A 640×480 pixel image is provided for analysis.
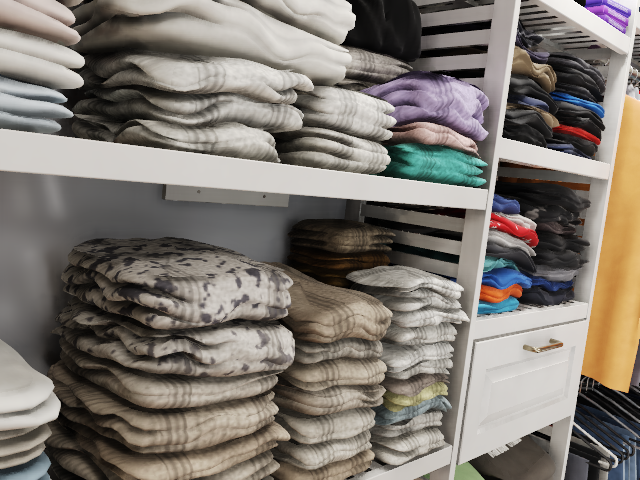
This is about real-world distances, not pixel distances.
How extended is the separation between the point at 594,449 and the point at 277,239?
1061 millimetres

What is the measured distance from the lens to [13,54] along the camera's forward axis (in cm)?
60.0

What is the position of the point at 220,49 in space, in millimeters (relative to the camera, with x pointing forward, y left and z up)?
(801, 130, 249)

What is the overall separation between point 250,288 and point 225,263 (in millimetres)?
57

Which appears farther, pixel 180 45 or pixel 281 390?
pixel 281 390

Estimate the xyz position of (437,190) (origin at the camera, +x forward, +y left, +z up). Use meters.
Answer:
(1.082, -0.208, 0.087)

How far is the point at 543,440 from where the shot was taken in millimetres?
1721

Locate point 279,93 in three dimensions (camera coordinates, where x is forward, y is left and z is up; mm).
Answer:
(829, 55, 198)

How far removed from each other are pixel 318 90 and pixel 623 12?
1.03 meters

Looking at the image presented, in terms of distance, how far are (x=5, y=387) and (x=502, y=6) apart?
1.06 metres

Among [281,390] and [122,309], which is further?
[281,390]

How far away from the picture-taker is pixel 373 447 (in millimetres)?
1139

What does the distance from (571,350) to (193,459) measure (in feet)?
3.74

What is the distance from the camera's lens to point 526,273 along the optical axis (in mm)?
1506

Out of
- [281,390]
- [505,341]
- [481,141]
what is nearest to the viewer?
[281,390]

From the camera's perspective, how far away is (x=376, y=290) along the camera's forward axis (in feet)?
3.81

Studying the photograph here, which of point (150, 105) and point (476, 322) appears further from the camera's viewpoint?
point (476, 322)

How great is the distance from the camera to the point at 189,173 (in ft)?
2.39

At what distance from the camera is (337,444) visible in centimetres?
101.6

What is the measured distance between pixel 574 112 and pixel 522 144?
272 millimetres

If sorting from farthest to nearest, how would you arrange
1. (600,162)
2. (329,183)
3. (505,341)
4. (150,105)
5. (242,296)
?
1. (600,162)
2. (505,341)
3. (329,183)
4. (242,296)
5. (150,105)

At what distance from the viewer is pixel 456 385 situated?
1.25 meters

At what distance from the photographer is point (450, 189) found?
1109 mm
